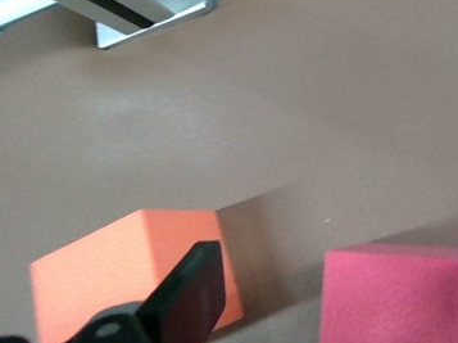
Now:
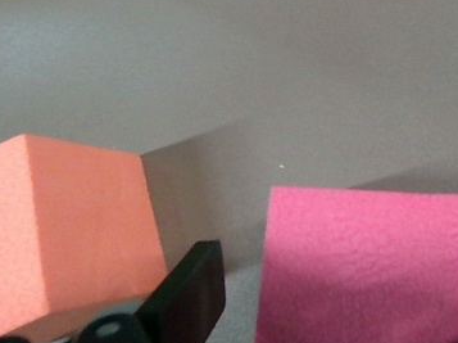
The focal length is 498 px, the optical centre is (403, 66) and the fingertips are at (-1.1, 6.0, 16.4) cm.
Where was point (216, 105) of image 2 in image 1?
[273, 170]
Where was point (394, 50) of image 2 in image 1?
[415, 123]
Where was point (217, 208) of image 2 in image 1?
[277, 254]
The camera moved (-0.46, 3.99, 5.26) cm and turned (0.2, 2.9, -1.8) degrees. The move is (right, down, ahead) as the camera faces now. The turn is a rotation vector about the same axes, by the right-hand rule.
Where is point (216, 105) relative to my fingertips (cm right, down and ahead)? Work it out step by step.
Match in image 1: (273, 170)
Lens distortion: small
Without the rotation = (273, 170) rotated by (-0.2, -2.9, 1.8) degrees = (242, 169)
Shift in y = 169 - 105 = 64 px
Pixels from centre = 169 - 66 = 103 px
Depth = (focal length * move down - pixels from centre * move ahead) / shift = (498 * 3.99 - 103 * 5.26) / 64 = (1987.02 - 541.78) / 64 = 1445.24 / 64 = 22.6 cm
Right of the camera = (x - centre x) * depth / focal length = (216 - 403) * 22.6 / 498 = -8.5 cm
Down from the camera = (y - centre y) * depth / focal length = (105 - 66) * 22.6 / 498 = 1.8 cm
Offset = (right, down, depth) - fingertips = (-8.5, 1.8, 22.6) - (-1.1, 6.0, 16.4) = (-7.4, -4.2, 6.2) cm
Would the fingertips close on that exact spot? no
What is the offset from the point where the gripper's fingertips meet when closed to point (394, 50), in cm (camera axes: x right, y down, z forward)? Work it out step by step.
Match in image 1: (415, 123)
Lens distortion: small
Without the rotation = (415, 123) rotated by (-0.2, -2.9, 1.8) degrees = (388, 125)
Shift in y = 125 - 50 = 75 px
Pixels from centre = 125 - 66 = 59 px
Depth = (focal length * move down - pixels from centre * move ahead) / shift = (498 * 3.99 - 59 * 5.26) / 75 = (1987.02 - 310.34) / 75 = 1676.68 / 75 = 22.4 cm
Right of the camera = (x - centre x) * depth / focal length = (394 - 403) * 22.4 / 498 = -0.4 cm
Down from the camera = (y - centre y) * depth / focal length = (50 - 66) * 22.4 / 498 = -0.7 cm
Offset = (right, down, depth) - fingertips = (-0.4, -0.7, 22.4) - (-1.1, 6.0, 16.4) = (0.7, -6.7, 6.0) cm
Would the fingertips close on that exact spot? no
